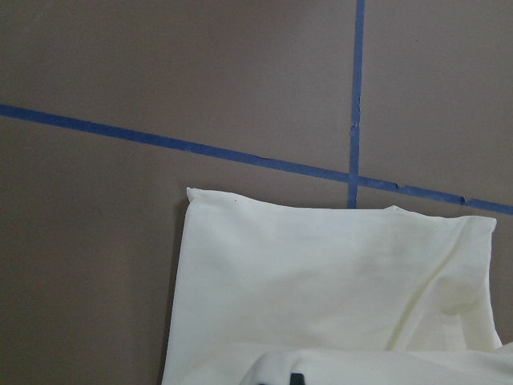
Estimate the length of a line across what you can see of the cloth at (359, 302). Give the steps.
True span ≈ 30.9 cm
Edge pixels: (175, 286), (491, 315)
Apparent span = sqrt((491 - 175)^2 + (315 - 286)^2) = 317 px
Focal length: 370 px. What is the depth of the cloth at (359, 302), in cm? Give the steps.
Depth = focal length * true span / apparent span = 370 * 30.9 / 317 = 36.1 cm
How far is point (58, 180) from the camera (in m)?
0.321
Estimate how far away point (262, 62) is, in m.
0.391
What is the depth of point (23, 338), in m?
0.288
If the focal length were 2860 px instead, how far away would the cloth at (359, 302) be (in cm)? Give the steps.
Depth = focal length * true span / apparent span = 2860 * 30.9 / 317 = 278.8 cm
